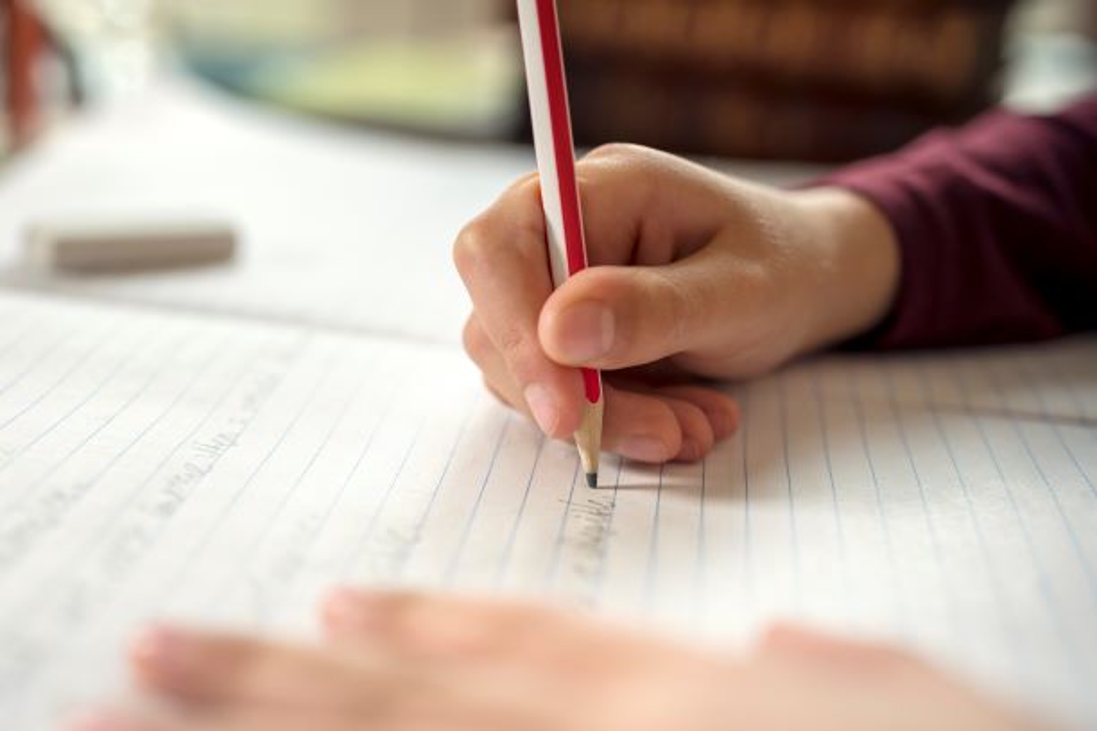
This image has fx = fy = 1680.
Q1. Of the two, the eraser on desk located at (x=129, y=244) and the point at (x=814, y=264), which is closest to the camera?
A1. the point at (x=814, y=264)

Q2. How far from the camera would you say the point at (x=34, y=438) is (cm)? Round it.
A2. roughly 31 cm

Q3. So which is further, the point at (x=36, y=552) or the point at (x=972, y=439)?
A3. the point at (x=972, y=439)

